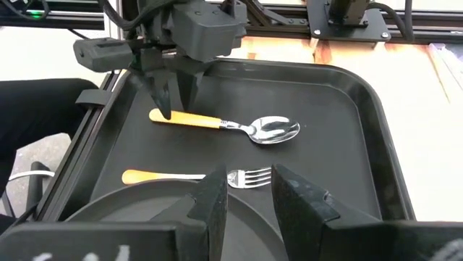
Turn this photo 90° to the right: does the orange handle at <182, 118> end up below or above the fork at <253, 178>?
Above.

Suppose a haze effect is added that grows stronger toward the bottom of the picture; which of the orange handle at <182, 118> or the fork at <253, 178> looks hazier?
The fork.

